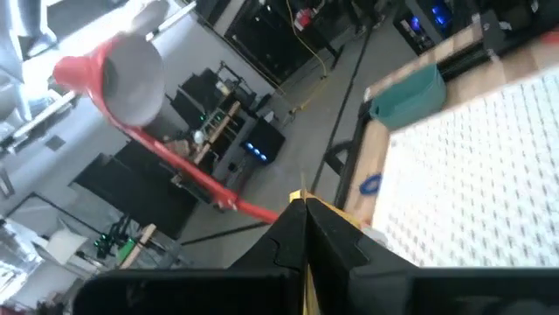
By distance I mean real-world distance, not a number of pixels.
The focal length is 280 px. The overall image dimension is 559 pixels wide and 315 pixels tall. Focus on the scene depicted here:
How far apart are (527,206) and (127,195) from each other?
466.5 centimetres

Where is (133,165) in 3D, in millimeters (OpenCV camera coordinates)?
(-2264, 85, 4303)

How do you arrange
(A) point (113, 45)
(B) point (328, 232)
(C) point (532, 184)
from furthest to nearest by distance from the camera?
1. (A) point (113, 45)
2. (C) point (532, 184)
3. (B) point (328, 232)

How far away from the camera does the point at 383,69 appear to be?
292.2cm

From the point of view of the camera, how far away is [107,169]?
13.468 feet

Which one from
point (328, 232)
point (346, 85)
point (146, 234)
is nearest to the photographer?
point (328, 232)

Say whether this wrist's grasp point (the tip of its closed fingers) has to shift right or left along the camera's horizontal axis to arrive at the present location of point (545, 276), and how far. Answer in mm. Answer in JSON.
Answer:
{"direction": "right", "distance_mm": 23}

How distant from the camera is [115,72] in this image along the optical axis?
37.8 cm

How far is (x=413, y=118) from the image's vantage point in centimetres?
60.4

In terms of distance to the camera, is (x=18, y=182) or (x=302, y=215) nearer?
(x=302, y=215)

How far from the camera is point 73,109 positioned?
13.235ft

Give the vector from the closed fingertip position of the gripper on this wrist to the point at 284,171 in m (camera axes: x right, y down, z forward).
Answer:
(0.025, 0.115, 3.160)

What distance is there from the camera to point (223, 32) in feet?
16.030

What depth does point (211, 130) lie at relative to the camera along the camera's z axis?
3.840m

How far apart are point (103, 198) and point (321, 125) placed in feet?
10.526

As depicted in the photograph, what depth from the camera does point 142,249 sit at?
2.813 m

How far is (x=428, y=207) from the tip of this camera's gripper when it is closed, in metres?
0.212

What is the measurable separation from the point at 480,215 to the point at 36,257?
403.5 centimetres

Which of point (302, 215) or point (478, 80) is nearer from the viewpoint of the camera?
point (302, 215)

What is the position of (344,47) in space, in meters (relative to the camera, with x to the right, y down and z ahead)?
(1.029, -1.827, 4.583)

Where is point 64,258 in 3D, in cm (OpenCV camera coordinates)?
(-153.7, 69.5, 198.0)

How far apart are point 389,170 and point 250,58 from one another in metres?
5.108

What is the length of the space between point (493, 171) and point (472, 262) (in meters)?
0.086

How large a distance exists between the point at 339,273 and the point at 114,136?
4.925 metres

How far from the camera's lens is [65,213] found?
367.6cm

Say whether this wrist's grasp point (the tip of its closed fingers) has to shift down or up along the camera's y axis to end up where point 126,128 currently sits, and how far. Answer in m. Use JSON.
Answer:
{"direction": "up", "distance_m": 0.063}

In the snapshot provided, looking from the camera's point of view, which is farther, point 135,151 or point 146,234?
point 135,151
